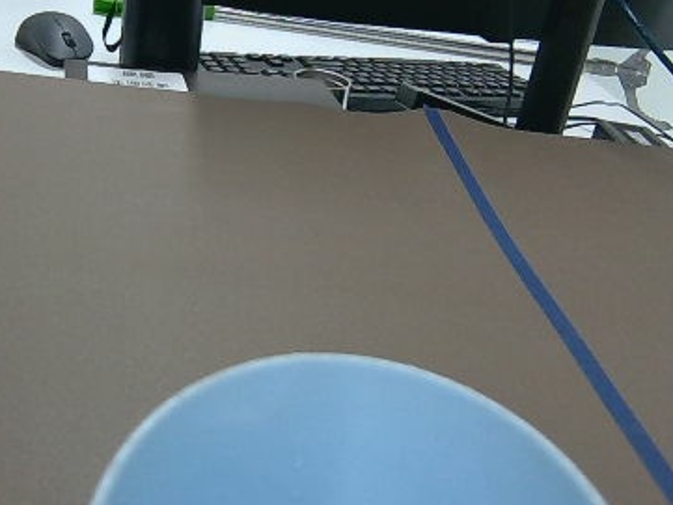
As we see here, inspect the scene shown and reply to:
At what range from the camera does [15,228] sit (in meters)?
0.375

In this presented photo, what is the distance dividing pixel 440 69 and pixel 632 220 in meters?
0.544

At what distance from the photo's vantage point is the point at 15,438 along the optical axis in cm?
26.7

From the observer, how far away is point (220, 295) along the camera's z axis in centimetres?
36.2

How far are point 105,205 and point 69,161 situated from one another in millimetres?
51

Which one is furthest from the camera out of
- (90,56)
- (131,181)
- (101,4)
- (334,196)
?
(101,4)

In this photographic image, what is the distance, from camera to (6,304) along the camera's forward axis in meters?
0.325

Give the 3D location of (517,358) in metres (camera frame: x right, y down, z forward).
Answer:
(0.074, 0.043, 0.365)

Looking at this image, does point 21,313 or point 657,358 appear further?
point 657,358

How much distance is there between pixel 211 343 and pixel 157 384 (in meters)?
0.033

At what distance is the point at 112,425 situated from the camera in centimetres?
28.1

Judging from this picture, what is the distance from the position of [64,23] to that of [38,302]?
0.627 metres

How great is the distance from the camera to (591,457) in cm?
32.1

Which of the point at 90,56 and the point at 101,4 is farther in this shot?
the point at 101,4

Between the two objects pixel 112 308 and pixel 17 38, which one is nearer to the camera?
pixel 112 308

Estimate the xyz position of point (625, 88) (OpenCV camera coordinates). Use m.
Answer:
(0.376, -0.216, 1.165)

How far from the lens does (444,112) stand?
612mm

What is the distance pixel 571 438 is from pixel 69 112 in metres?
0.332

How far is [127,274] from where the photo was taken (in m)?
0.360

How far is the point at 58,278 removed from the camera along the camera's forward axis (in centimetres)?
34.7

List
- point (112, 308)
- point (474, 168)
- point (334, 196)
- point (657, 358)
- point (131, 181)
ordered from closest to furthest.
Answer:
1. point (112, 308)
2. point (657, 358)
3. point (131, 181)
4. point (334, 196)
5. point (474, 168)

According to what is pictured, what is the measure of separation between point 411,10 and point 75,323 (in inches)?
18.18

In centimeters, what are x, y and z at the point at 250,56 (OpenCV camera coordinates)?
(-9.4, -21.5, 93.1)
